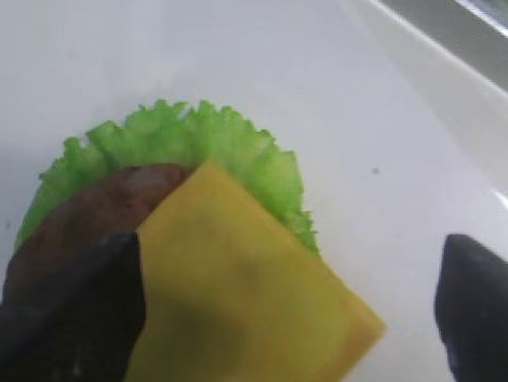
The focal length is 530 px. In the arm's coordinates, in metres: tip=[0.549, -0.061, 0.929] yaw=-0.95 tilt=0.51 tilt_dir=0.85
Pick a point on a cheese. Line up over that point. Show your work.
Cheese: pixel (236, 321)
Spot straight below the gripper: (308, 259)
Error right in the picture ≈ -0.023 m
Error up in the picture ≈ -0.020 m
Picture right, in the arm's axes = (cos(yaw), sin(yaw)) = (cos(-0.95), sin(-0.95)) = (0.582, -0.813)
Picture up, in the arm's axes = (-sin(yaw), cos(yaw)) = (0.813, 0.582)
Move = error right · picture right + error up · picture up = -0.023 · (0.582, -0.813) + (-0.020) · (0.813, 0.582) = (-0.030, 0.007) m
Target = tip + move = (0.549, -0.061) + (-0.030, 0.007) = (0.519, -0.054) m
Length of the move = √((-0.030)² + 0.007²) = 0.031 m
Lined up before moving (within 0.02 m)? 0.031 ≥ 0.02, so no
